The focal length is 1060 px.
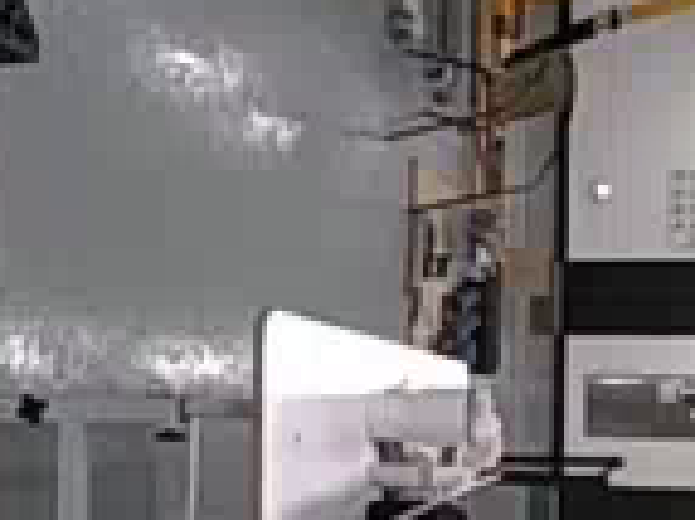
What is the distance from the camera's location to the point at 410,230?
4.84 metres

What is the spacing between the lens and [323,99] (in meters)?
3.72

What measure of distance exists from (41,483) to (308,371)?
0.85m

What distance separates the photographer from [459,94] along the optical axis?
5.59 metres

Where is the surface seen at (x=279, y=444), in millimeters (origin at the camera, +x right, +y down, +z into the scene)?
(-81, 226, 1274)

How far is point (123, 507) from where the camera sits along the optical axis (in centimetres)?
230.2

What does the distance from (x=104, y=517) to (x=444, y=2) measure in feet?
12.39

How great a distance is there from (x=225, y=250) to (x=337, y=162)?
1058 millimetres

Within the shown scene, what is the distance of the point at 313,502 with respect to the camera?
4.510ft

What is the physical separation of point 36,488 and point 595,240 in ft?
25.54

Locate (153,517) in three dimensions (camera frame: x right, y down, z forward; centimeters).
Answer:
(-44.8, 60.1, 243.2)

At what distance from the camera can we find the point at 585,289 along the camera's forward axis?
923.6 centimetres

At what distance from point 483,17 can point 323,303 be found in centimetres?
323.0

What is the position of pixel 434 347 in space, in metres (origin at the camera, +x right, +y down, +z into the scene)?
(0.441, 0.440, 5.195)

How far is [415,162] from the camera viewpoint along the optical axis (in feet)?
16.12

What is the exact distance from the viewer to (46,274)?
2108mm

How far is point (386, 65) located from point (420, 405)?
308.1 centimetres

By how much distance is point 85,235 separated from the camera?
2241 mm
